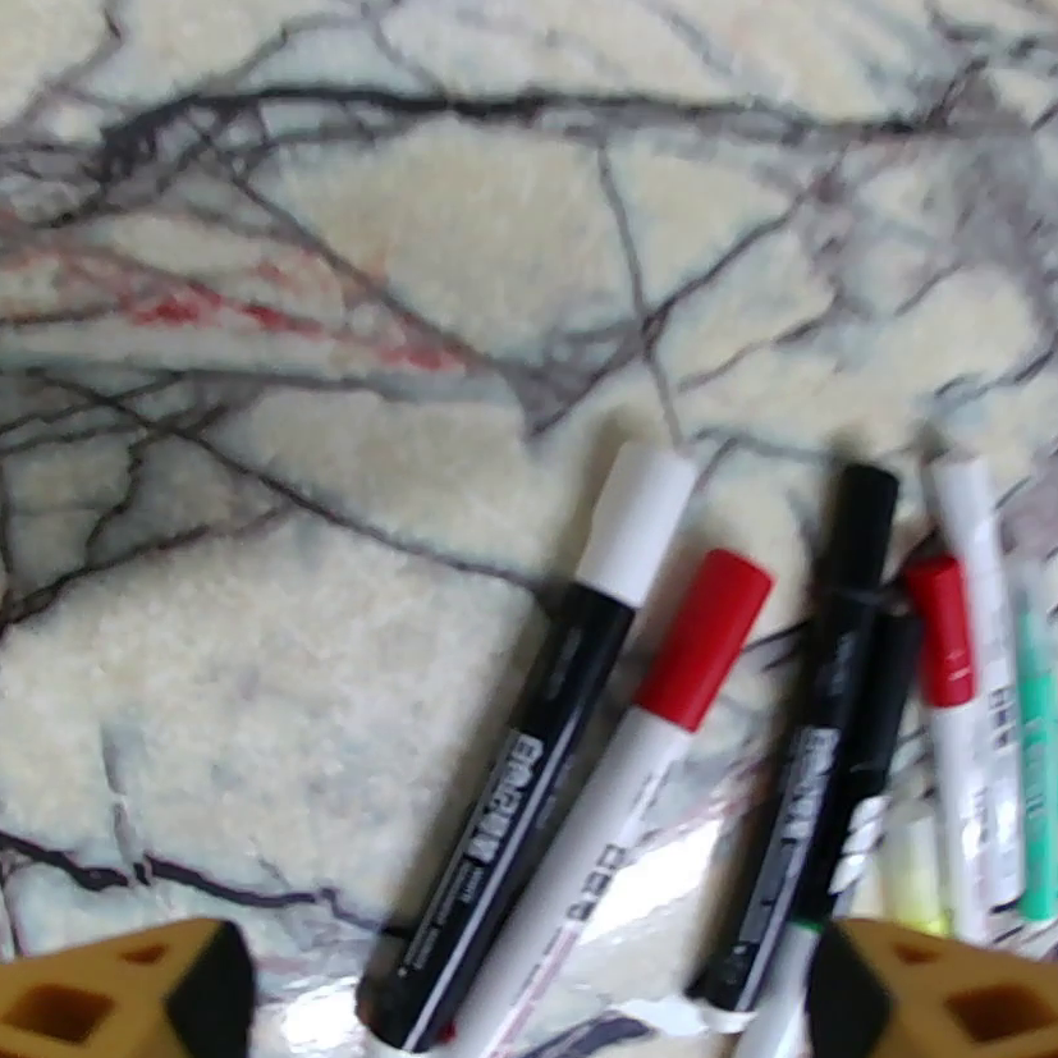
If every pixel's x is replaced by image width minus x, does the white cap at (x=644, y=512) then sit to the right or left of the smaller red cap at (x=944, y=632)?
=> Right
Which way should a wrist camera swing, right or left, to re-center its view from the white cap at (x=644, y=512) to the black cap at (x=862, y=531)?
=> Right
